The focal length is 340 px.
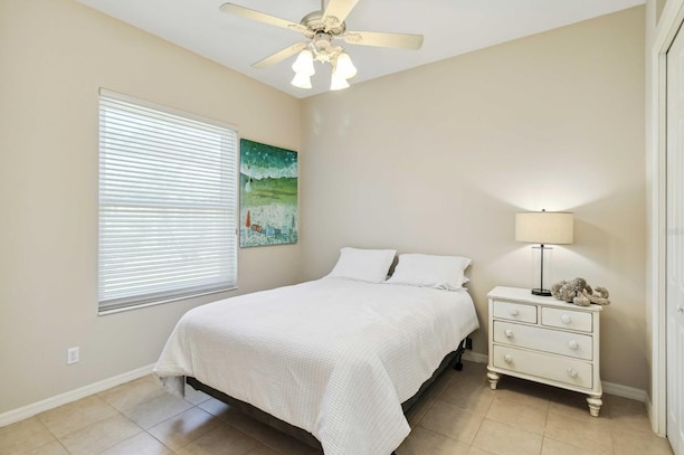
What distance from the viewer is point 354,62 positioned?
335 centimetres

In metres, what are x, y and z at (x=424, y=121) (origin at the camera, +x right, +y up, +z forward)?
(0.83, 1.06, 3.43)

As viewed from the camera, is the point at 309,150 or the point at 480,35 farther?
the point at 309,150

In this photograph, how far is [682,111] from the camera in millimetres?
1736

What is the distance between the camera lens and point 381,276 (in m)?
3.35

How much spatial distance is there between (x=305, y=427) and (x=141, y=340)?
78.2 inches

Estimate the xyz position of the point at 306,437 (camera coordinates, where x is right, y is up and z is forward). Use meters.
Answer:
(-0.17, -1.01, 1.64)

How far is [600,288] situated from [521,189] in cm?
98

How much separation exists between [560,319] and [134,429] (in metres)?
2.84

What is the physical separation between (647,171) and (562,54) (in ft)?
3.72

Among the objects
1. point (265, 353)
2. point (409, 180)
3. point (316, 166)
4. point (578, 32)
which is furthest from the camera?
point (316, 166)

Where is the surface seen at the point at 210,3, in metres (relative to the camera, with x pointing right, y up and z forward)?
(-0.95, 1.62, 2.50)

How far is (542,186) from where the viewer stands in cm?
282

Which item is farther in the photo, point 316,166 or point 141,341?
point 316,166

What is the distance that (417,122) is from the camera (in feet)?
11.4

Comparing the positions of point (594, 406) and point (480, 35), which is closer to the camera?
point (594, 406)

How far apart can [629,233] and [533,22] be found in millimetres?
1770

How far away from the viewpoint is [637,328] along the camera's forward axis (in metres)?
2.46

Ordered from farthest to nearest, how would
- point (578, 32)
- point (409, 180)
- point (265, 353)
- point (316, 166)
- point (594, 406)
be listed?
1. point (316, 166)
2. point (409, 180)
3. point (578, 32)
4. point (594, 406)
5. point (265, 353)

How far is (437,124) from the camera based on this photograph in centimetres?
335

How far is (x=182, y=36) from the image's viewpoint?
9.61ft

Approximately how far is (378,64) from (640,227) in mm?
2596

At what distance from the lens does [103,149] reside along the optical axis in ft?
8.66
